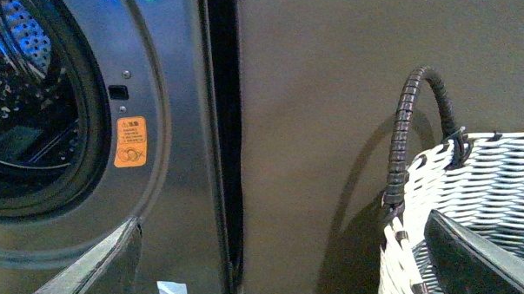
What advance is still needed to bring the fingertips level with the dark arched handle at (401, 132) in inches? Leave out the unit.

4.7

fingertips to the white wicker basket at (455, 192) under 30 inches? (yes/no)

Yes.

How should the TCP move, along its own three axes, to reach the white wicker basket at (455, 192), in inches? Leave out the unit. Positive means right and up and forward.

[8.1, -5.9, 8.1]

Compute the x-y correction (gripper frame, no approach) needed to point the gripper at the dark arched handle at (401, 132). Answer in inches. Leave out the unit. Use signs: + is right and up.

[3.6, -1.3]

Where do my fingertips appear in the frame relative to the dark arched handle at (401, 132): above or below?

Below.

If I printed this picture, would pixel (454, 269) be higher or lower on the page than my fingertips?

Lower.

